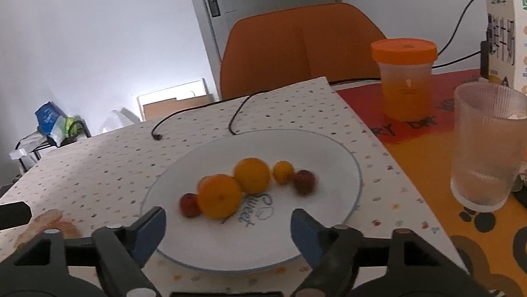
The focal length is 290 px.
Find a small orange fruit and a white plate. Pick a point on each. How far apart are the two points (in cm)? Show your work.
Small orange fruit: pixel (282, 172), depth ≈ 29.1 cm
White plate: pixel (326, 159), depth ≈ 28.1 cm
Offset in the image plane ≈ 4.6 cm
Depth offset = 29.1 − 28.1 = 1.0 cm
Total distance = √(offset in the image plane² + depth offset²) = √(4.6² + 1.0²) = 4.7 cm
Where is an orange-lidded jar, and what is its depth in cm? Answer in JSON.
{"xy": [405, 78], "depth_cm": 32.8}
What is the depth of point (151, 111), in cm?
182.7
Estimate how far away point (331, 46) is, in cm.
71.6
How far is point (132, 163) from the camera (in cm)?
44.9
